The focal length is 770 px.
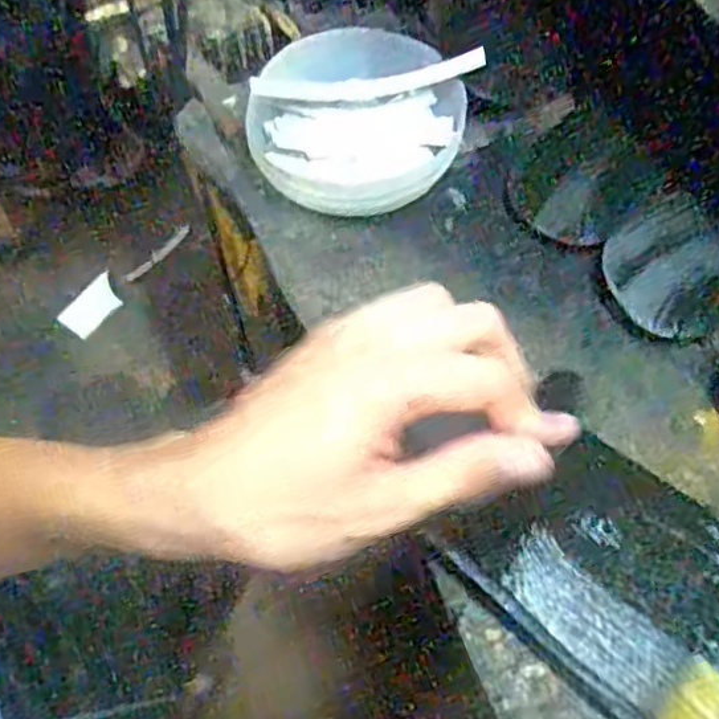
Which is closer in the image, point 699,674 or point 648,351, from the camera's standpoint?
point 699,674

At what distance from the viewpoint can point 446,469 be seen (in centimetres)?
27.7

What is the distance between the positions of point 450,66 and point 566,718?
424 mm

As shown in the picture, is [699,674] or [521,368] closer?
[521,368]

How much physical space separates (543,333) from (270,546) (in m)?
0.313

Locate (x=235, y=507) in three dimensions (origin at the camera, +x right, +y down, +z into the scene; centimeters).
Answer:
(-4.3, 5.1, 26.5)

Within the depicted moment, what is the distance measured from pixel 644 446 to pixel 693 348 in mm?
68

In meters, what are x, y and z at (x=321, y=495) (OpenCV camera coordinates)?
(-0.013, 0.047, 0.262)

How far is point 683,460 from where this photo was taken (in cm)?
47.9

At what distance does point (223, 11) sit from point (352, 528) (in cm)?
55.5

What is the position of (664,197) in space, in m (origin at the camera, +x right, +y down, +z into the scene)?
(0.192, -0.101, 0.491)

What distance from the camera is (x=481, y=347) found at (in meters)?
0.288

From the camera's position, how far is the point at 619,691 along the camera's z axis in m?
0.377

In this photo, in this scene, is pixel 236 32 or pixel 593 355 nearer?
pixel 593 355

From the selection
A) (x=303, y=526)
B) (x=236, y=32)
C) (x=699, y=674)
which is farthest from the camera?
(x=236, y=32)

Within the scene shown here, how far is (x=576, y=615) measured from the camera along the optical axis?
0.393 metres

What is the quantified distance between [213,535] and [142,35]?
1.776 ft

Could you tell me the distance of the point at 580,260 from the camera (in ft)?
1.707

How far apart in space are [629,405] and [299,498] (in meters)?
0.309

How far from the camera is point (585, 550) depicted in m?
0.409

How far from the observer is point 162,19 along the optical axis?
66.2cm

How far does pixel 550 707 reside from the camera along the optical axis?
0.396m

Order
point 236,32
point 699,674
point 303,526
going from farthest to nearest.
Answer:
1. point 236,32
2. point 699,674
3. point 303,526
